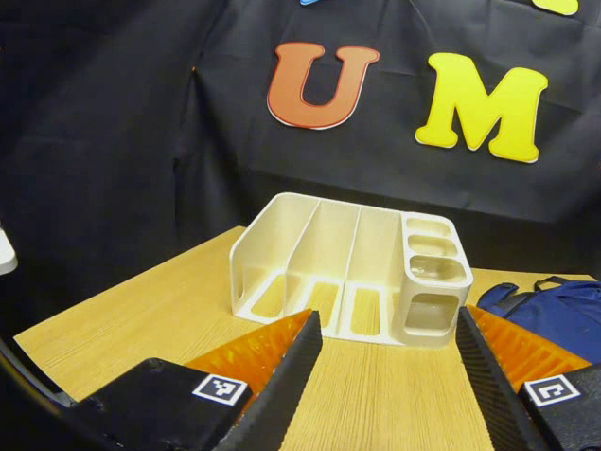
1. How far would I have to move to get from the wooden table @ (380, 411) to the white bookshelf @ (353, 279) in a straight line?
Straight line: 334 mm.
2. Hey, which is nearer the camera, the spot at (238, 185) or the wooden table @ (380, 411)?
The closer one is the wooden table @ (380, 411).
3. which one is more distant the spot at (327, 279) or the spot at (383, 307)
The spot at (327, 279) is the farther one.
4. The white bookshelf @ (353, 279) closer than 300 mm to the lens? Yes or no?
no
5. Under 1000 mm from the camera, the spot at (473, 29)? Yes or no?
yes
